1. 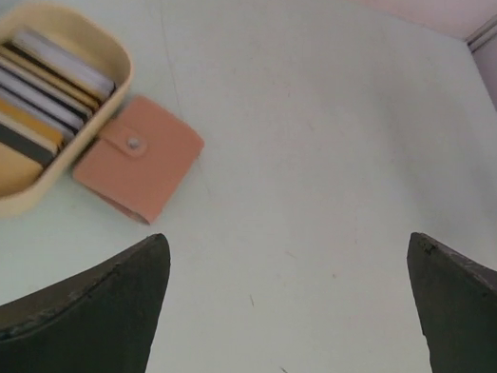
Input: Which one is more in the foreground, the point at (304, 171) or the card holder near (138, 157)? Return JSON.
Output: {"estimate": "card holder near (138, 157)"}
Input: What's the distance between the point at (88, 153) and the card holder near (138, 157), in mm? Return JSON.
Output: {"estimate_mm": 40}
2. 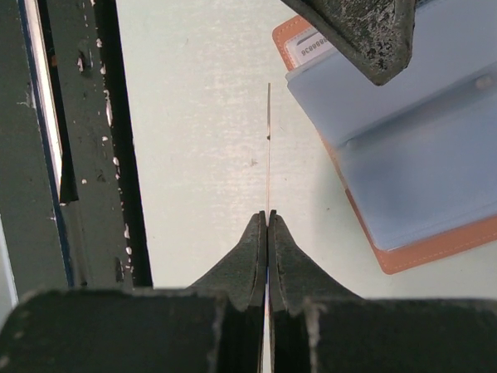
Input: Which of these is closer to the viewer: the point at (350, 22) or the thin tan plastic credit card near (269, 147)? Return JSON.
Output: {"estimate": "point at (350, 22)"}
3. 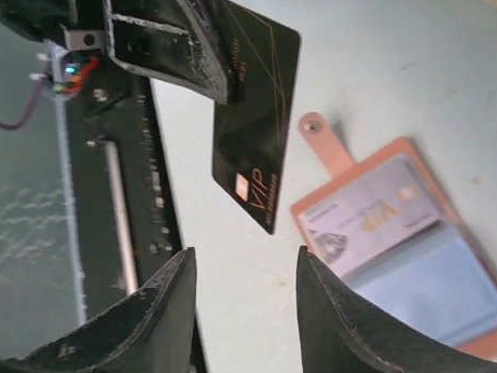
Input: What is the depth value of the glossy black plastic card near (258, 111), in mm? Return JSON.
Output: {"estimate_mm": 185}
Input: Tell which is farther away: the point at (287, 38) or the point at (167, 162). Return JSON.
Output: {"estimate": "point at (167, 162)"}
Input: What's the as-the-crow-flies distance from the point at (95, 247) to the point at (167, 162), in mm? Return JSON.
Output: {"estimate_mm": 117}
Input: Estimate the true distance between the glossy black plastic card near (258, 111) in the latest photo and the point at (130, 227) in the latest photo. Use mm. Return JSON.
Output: {"estimate_mm": 317}
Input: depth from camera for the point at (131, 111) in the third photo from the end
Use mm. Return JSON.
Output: {"estimate_mm": 384}
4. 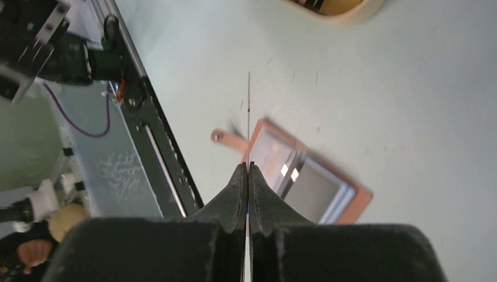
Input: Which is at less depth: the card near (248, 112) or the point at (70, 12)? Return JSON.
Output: {"estimate": "card near (248, 112)"}
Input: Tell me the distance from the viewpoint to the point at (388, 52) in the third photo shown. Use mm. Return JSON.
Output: {"estimate_mm": 373}
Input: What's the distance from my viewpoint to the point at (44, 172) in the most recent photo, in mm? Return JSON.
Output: {"estimate_mm": 1052}
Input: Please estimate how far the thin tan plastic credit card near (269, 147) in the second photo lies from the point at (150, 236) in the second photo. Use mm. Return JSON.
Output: {"estimate_mm": 112}
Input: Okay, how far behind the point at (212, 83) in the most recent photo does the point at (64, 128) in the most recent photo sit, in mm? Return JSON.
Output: {"estimate_mm": 448}
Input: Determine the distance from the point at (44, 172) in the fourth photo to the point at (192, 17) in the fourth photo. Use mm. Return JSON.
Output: {"estimate_mm": 1072}
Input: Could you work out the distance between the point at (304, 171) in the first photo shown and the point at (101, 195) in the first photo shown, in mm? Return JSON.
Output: {"estimate_mm": 227}
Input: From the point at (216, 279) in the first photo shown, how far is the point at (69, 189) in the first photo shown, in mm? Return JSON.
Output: {"estimate_mm": 146}
